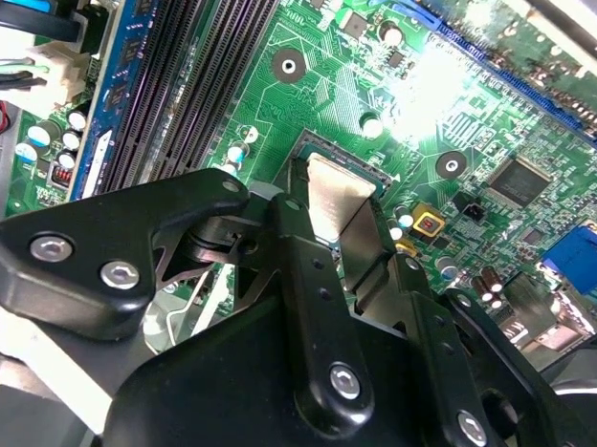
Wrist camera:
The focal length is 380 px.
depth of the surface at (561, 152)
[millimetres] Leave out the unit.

149

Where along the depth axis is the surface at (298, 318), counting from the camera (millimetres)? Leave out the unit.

74

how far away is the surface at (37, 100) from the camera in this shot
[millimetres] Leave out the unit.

118

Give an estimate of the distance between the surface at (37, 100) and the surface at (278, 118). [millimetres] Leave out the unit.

79

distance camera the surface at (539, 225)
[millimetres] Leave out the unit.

167

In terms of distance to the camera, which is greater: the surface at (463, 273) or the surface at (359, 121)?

surface at (463, 273)

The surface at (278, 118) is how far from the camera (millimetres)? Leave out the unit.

144

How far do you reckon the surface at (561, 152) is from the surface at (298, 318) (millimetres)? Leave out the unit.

136

